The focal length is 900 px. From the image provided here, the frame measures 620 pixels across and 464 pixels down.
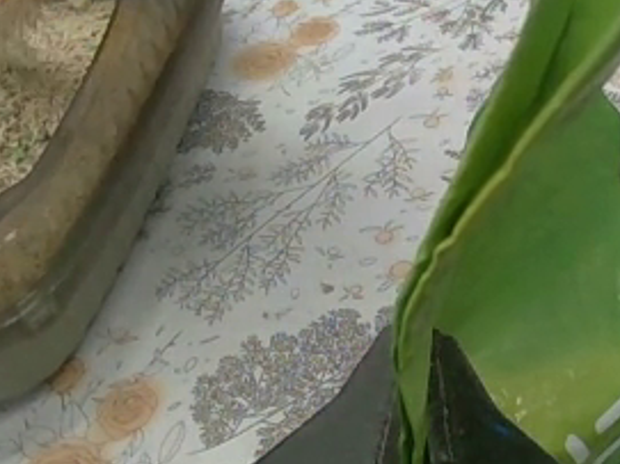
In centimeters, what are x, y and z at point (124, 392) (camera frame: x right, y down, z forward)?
(-8.3, 7.3, 42.3)

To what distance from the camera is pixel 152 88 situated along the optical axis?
46.4 centimetres

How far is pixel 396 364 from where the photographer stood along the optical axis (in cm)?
12.1

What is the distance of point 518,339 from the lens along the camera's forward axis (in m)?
0.16

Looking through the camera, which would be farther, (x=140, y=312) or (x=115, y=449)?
(x=140, y=312)

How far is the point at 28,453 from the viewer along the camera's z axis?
0.41m

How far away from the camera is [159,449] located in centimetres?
39.8

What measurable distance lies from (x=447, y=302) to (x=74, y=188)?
29.4cm

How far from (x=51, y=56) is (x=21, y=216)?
0.23 metres

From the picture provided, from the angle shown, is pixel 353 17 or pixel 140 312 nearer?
pixel 140 312

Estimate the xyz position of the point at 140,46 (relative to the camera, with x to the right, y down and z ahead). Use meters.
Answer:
(-0.082, -0.091, 0.458)

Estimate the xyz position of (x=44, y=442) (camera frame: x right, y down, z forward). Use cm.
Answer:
(-11.6, 9.3, 41.3)

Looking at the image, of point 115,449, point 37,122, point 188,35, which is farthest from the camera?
point 37,122

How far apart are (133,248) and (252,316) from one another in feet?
0.28

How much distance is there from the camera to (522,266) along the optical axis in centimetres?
15.9

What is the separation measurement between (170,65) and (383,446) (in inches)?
16.13

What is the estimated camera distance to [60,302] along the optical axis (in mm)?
393

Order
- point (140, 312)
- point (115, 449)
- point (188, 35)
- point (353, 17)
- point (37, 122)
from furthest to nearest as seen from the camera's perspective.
1. point (353, 17)
2. point (37, 122)
3. point (188, 35)
4. point (140, 312)
5. point (115, 449)

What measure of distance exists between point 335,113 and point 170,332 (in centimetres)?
16.8

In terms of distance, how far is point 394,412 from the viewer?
0.10m

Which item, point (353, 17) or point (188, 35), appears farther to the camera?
point (353, 17)

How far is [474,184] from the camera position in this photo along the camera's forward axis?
0.12 meters

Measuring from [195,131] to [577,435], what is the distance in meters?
0.41
